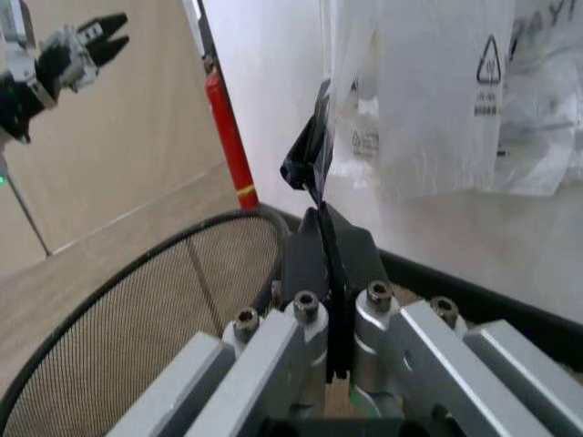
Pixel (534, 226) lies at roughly 34 centimetres from the camera.
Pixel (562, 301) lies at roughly 34 centimetres from the camera.
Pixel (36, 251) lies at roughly 185 centimetres from the camera.
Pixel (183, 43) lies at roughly 205 centimetres from the camera.
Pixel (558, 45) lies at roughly 26 centimetres from the camera.
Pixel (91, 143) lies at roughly 186 centimetres from the camera.
